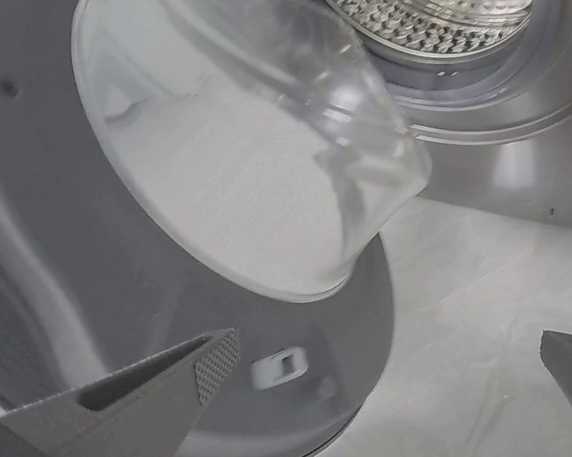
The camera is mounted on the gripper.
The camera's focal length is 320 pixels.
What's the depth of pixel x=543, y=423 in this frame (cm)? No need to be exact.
34 centimetres.
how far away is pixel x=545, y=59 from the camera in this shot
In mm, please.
188 millimetres.
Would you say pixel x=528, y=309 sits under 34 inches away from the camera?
Yes.
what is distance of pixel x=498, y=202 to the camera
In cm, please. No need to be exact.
45 centimetres.
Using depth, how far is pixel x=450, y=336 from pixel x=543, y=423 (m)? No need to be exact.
0.21 metres.
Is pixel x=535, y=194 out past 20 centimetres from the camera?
Yes.
